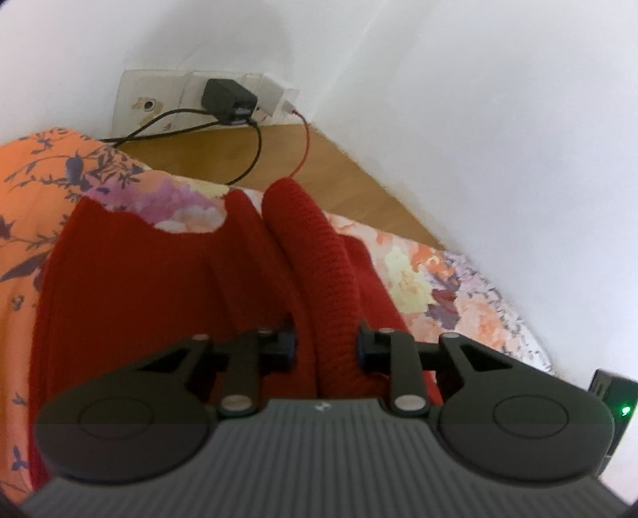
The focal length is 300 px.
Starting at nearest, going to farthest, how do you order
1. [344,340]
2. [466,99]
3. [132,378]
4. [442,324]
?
[132,378]
[344,340]
[442,324]
[466,99]

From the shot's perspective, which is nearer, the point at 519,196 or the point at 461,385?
the point at 461,385

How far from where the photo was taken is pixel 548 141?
1.200 ft

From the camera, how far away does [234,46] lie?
0.306 m

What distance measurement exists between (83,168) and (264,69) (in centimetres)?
30.0

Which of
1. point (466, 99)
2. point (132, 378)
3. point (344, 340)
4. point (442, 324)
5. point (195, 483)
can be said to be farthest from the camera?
point (466, 99)

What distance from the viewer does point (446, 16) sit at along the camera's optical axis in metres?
0.369

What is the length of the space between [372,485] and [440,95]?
543mm

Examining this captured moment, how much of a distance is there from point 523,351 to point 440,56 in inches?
21.23

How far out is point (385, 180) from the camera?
560 millimetres

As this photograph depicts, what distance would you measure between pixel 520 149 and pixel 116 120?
1.926ft

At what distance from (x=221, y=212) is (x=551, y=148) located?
1.657 feet

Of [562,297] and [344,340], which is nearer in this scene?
[344,340]

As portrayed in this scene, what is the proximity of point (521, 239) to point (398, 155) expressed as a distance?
0.279 metres

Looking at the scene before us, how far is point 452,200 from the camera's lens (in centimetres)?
50.2

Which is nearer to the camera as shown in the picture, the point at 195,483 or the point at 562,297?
the point at 195,483

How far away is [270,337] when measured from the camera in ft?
0.341

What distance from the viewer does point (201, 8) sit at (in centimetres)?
22.4

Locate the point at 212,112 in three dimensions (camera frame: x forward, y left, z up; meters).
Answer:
(0.317, 0.136, 0.165)

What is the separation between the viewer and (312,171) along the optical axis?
0.469 meters

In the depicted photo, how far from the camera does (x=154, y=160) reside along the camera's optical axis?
0.299 m

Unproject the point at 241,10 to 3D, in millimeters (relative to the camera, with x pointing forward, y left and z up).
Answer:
(263, 100, 288)

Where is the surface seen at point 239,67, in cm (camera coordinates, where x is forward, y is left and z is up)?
(34.4, 11.7, 25.0)
